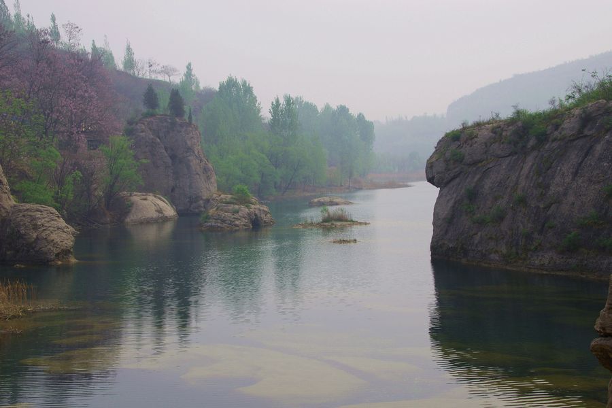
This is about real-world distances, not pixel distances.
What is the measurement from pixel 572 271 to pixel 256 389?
68.4ft

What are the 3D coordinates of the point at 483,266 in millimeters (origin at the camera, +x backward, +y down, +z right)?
(-35750, 3708, 10482)

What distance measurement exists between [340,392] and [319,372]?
1.97 meters

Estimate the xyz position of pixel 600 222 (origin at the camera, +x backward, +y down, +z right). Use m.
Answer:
(-29.80, 0.89, 14.48)

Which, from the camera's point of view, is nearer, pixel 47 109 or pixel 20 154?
pixel 20 154

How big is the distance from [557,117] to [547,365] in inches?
832

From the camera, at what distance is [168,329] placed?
23.0 meters

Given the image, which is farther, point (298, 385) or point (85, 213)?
point (85, 213)

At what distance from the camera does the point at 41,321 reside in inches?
940

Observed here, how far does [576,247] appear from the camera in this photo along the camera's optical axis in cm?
3083

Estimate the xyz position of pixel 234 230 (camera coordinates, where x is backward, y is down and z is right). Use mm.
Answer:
(-62406, 2764, -7382)

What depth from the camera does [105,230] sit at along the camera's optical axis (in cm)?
6244

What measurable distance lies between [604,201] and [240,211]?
41.8 m

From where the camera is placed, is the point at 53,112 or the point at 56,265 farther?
the point at 53,112

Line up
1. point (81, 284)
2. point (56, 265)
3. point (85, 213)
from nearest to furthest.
point (81, 284), point (56, 265), point (85, 213)

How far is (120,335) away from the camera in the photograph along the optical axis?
21.9 metres

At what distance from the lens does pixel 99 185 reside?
2697 inches

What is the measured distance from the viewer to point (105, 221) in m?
68.2

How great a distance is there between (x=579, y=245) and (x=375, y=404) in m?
20.2

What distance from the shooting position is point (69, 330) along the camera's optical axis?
888 inches

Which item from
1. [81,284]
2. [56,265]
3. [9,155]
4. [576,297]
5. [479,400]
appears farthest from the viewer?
[9,155]

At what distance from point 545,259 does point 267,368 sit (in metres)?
19.9

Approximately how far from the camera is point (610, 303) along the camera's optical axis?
10.0 meters
